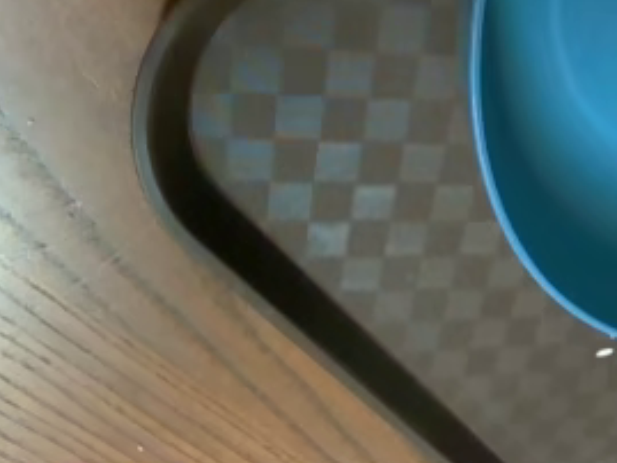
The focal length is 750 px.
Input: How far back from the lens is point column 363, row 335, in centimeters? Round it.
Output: About 24 cm from the camera.
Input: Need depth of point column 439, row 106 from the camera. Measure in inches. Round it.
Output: That's 8 in.
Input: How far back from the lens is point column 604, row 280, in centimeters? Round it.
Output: Point column 604, row 280 sits about 21 cm away.
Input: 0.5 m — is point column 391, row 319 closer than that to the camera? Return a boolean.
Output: True
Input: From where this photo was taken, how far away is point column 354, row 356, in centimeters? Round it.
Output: I'd say 25 cm.
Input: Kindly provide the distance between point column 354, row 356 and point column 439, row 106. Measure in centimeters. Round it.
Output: 9 cm
